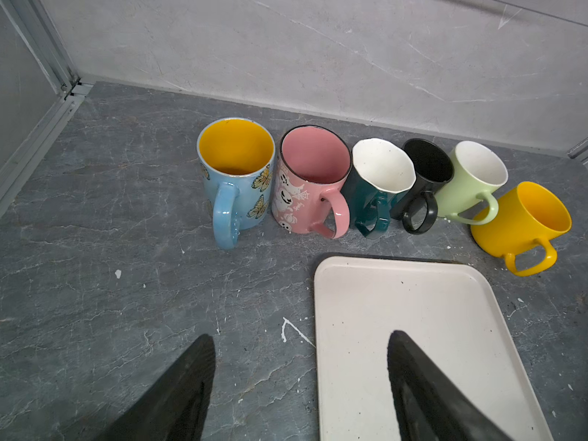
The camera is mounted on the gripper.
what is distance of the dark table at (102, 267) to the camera 301 millimetres.
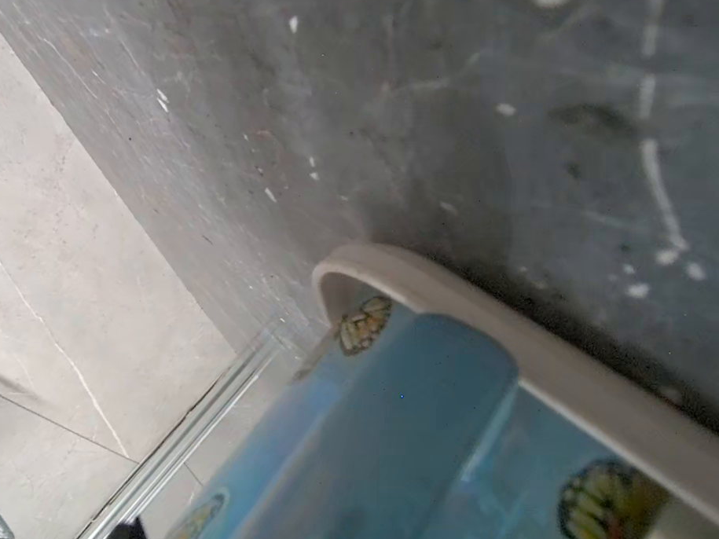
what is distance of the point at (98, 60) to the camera 197 millimetres.
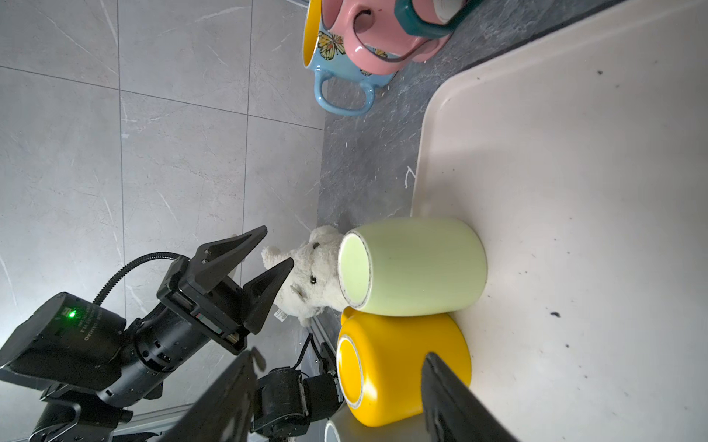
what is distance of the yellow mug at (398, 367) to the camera 189 millimetres.
